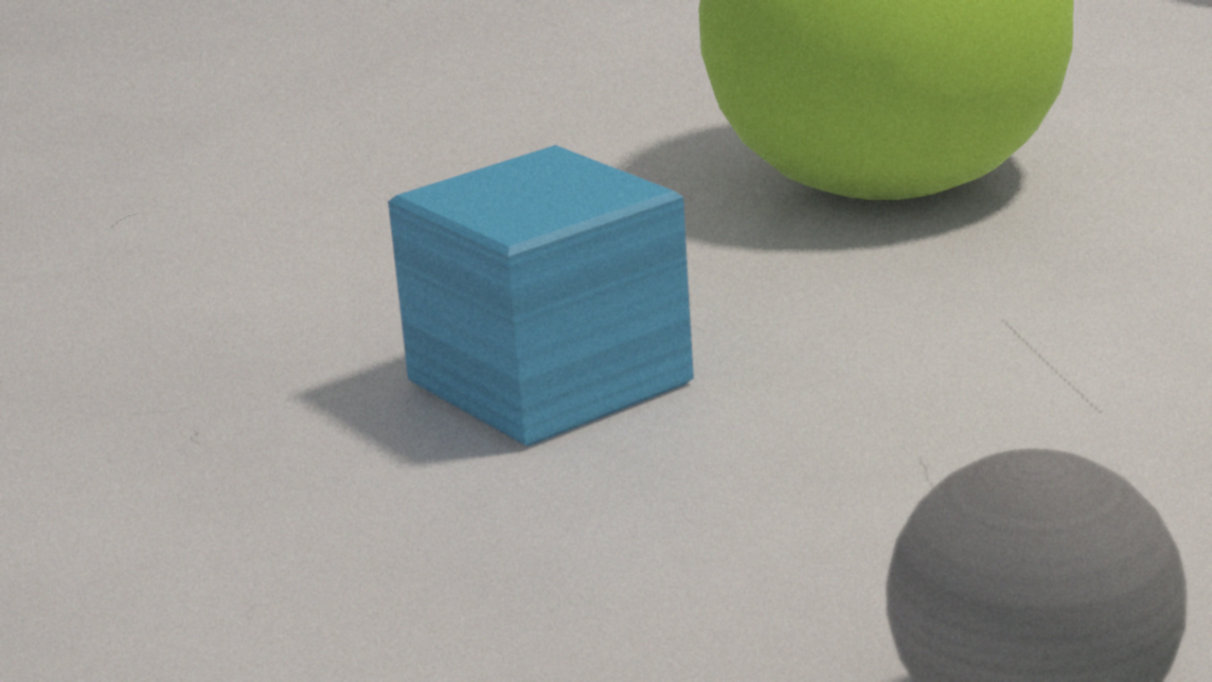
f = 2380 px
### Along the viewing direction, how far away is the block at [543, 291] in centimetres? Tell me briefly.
Looks like 42.9cm.

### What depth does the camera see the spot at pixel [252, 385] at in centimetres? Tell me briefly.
The spot at pixel [252, 385] sits about 47.2cm away.

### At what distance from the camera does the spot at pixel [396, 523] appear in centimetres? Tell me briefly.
Around 41.6cm.

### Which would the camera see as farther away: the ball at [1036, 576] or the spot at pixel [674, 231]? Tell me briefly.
The spot at pixel [674, 231] lies farther out.

